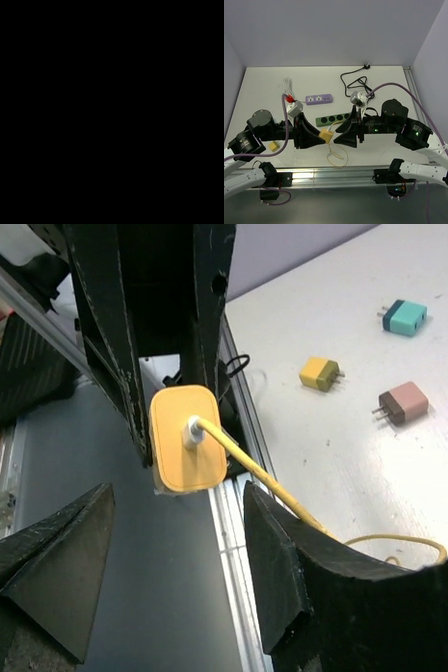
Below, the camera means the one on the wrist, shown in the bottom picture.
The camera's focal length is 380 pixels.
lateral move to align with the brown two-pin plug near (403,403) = 0.273 m right.
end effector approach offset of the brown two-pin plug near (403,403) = 0.266 m.
